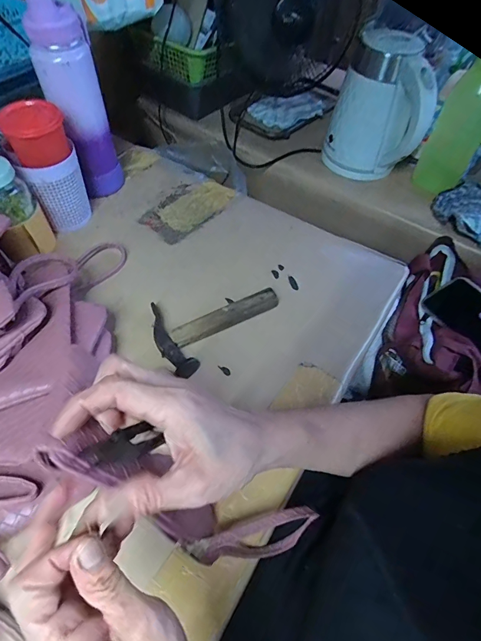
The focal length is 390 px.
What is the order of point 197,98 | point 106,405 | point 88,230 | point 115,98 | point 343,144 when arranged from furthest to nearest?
point 115,98 → point 197,98 → point 343,144 → point 88,230 → point 106,405

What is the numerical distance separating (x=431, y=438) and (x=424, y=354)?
186 mm

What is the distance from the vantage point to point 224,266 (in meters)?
0.587

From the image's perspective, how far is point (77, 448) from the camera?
0.237 m

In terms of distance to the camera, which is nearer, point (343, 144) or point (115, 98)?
point (343, 144)

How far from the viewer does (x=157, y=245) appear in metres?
0.608

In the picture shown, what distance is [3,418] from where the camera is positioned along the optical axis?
0.373 metres

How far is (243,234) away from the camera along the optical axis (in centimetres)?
63.5

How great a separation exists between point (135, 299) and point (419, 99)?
54.2 centimetres

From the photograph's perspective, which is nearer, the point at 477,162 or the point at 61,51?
the point at 61,51

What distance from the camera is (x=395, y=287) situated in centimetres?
60.7

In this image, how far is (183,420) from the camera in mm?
236

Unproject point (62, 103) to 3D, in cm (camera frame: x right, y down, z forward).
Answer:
(-25.4, -30.8, 54.9)

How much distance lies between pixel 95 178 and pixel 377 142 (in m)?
0.515

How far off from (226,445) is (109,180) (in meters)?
0.558

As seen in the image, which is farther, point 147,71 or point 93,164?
point 147,71

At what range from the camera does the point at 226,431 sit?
0.823 ft

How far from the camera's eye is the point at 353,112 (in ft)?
2.307

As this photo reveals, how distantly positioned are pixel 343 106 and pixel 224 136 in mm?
244

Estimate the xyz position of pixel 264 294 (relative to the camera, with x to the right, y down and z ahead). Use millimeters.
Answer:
(33, -35, 526)

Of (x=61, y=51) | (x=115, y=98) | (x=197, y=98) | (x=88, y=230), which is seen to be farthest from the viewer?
(x=115, y=98)

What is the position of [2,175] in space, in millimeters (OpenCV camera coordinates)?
(-303, -185, 491)

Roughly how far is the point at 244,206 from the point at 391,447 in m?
0.477
